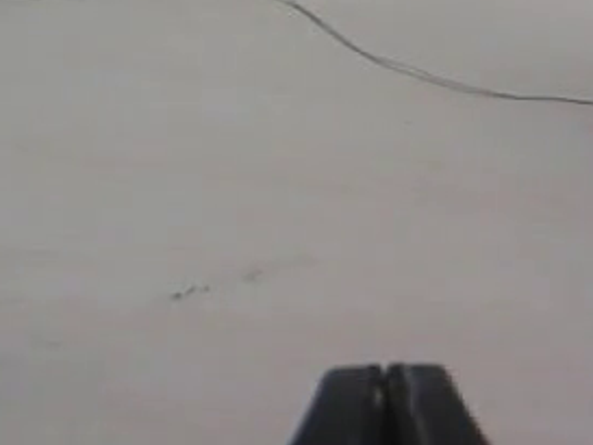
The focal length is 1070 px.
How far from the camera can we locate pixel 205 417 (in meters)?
0.339

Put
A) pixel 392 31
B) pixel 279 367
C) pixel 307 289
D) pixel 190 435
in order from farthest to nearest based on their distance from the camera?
pixel 392 31 > pixel 307 289 > pixel 279 367 > pixel 190 435

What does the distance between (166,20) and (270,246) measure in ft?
0.558

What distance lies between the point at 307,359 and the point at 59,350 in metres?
0.080

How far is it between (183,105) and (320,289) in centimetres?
12.4

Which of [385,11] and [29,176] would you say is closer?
[29,176]

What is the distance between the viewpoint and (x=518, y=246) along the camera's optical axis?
1.378ft

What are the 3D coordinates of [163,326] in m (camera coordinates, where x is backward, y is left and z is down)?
(-0.367, 0.044, 0.035)

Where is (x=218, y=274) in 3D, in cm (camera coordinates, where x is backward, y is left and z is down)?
(-38.9, 2.8, 1.9)

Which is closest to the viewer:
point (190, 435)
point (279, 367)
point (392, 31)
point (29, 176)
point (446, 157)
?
point (190, 435)

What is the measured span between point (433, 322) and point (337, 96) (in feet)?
0.478

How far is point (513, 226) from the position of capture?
0.429 metres

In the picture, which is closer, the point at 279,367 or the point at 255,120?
the point at 279,367

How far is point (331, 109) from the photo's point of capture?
1.576 ft

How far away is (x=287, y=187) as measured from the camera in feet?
1.419

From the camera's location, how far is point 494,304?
39.2cm

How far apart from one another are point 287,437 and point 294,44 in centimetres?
24.0

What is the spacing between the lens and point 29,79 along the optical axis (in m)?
0.470

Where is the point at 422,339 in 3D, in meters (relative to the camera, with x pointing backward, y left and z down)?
(-0.374, -0.044, 0.041)

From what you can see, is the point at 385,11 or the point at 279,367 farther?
the point at 385,11

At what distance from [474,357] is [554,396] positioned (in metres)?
0.030

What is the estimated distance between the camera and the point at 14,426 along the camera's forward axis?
329 millimetres

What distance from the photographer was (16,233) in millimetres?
393
